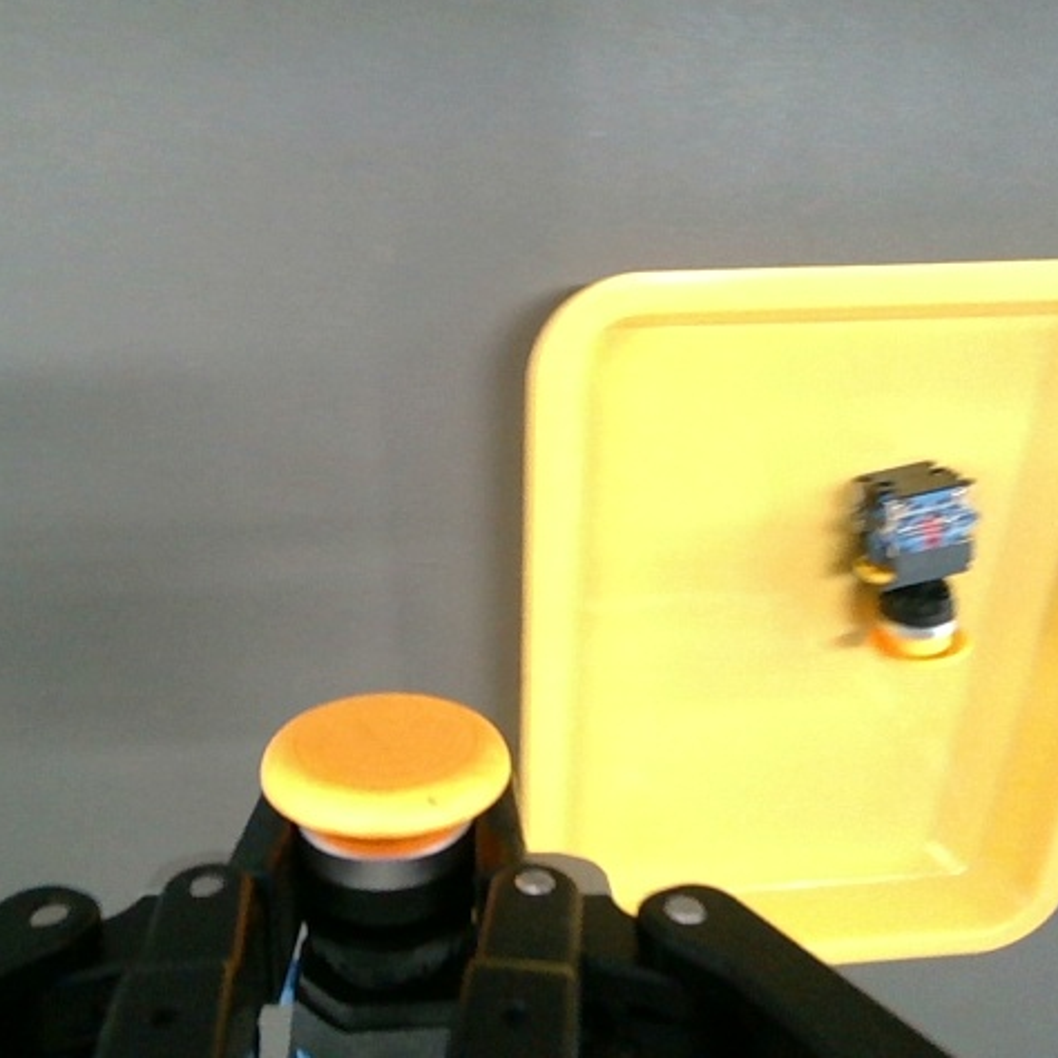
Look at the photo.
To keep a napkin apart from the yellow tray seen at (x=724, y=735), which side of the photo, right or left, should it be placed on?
left

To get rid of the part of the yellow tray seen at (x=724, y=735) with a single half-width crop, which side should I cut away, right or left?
right

